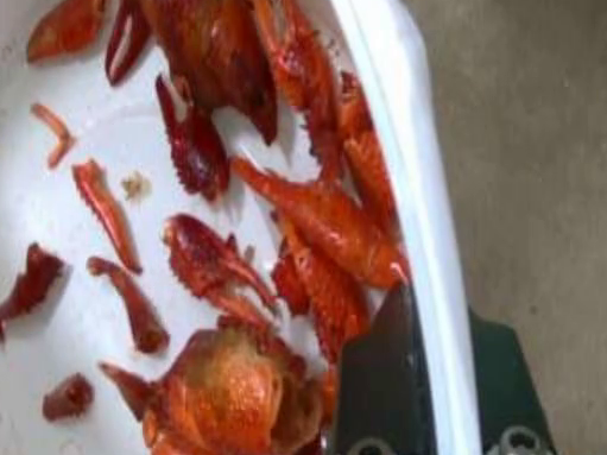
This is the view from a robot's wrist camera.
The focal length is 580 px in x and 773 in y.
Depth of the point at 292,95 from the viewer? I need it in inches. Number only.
6.9

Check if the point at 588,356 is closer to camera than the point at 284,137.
No.

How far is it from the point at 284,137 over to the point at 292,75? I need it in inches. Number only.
0.6

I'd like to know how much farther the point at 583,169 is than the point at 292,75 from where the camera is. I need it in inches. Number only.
20.6

